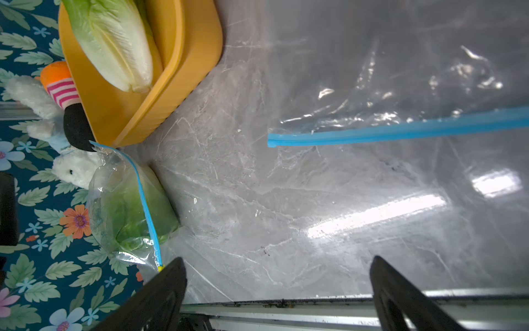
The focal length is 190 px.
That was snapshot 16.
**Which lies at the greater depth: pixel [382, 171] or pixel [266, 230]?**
Pixel [266, 230]

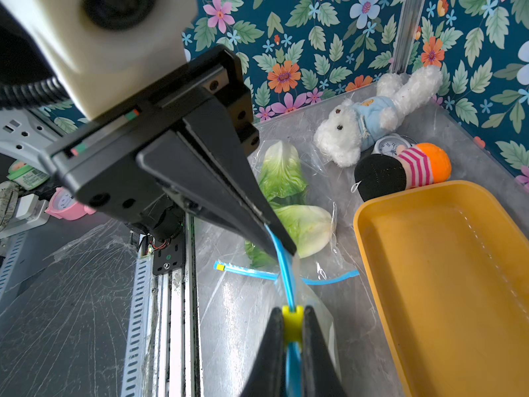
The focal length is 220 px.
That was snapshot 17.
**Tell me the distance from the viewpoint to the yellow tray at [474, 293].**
Approximately 0.347 metres

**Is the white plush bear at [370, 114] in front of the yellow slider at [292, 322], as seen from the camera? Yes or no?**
No

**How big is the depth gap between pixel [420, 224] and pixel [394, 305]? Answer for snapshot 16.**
Approximately 0.087 metres

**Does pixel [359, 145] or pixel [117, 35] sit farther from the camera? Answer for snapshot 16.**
Pixel [117, 35]

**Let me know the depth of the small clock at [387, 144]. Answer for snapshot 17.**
Approximately 0.492 metres

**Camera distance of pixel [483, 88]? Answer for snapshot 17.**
Approximately 0.432 metres

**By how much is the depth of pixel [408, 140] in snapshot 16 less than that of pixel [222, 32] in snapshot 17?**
0.399 metres

